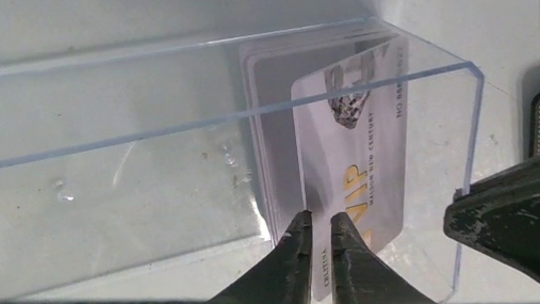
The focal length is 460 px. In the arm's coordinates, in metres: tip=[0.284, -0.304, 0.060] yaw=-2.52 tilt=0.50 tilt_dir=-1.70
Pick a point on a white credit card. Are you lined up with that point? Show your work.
White credit card: at (349, 126)
Spot straight below the gripper: (283, 155)
Offset right in the picture ≈ 0.014 m
Offset up in the picture ≈ 0.027 m
Picture right, in the arm's axes = (cos(yaw), sin(yaw)) = (cos(-2.52), sin(-2.52)) = (-0.813, -0.582)
Picture up, in the arm's axes = (-sin(yaw), cos(yaw)) = (0.582, -0.813)
Move = offset right × picture right + offset up × picture up = 0.014 × (-0.813, -0.582) + 0.027 × (0.582, -0.813) = (0.004, -0.030) m
Goal = tip + move = (0.284, -0.304) + (0.004, -0.030) = (0.288, -0.334) m
Length of the move = √(0.004² + (-0.030)²) = 0.030 m
Lined up (within 0.02 m)? 0.030 ≥ 0.02, so no
